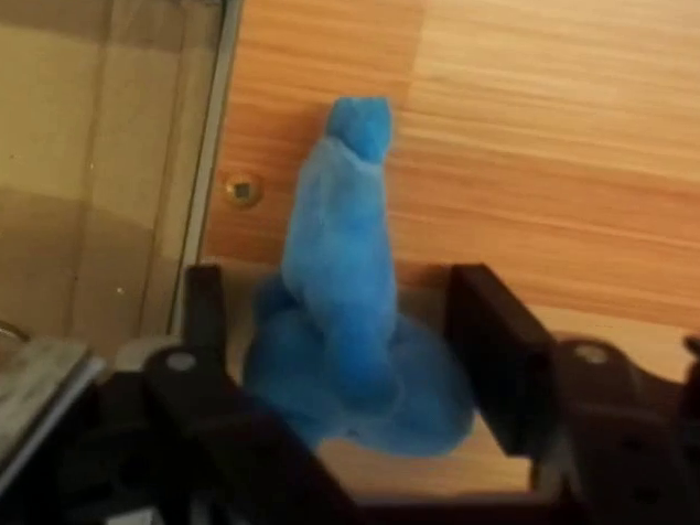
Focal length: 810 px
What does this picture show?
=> A soft-looking blue object sits between the dark jaws of a gripper above a wood-grain surface.
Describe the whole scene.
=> A dark gripper reaches in from the bottom of the view, with a blue, soft-looking object between its jaws. Below it is a light brown wood-grain surface with a small round metal fitting. On the left, a metallic edge borders a dull yellowish-brown area.
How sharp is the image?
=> It is rather soft and blurry, especially around the gripper.
How far into the scene is the wooden countertop at (x=570, y=53), counting from the camera in centimetres? Answer in JSON.
=> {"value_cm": 18.9}
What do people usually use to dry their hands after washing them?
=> A towel
